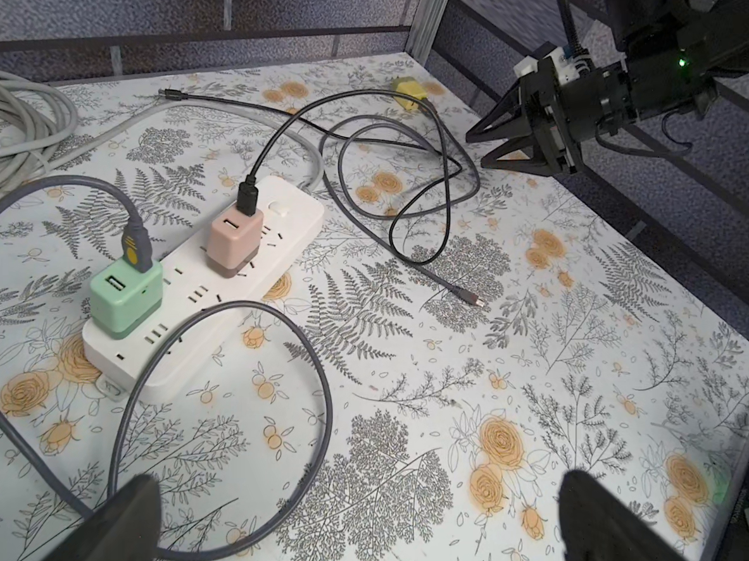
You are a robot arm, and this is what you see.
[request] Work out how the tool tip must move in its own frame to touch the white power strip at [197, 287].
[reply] left 12.1 cm, down 8.7 cm, forward 22.2 cm
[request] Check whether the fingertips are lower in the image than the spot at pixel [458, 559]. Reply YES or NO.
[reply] NO
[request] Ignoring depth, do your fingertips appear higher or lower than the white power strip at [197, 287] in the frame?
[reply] lower
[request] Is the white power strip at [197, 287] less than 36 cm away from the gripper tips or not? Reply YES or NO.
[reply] YES
